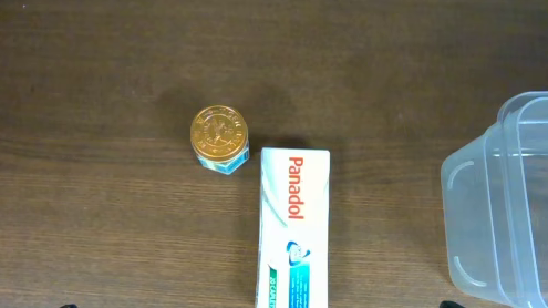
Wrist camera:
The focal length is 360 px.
Q1. What width must the gripper clear to close on the gold lid? Use cm. Digits only.
A1. 3.9

Q2. What's the depth of the white Panadol box in this frame? Use cm. Digits only.
A2. 25.2

Q3. What's the depth to the gold lid? Use cm. Digits only.
A3. 24.8

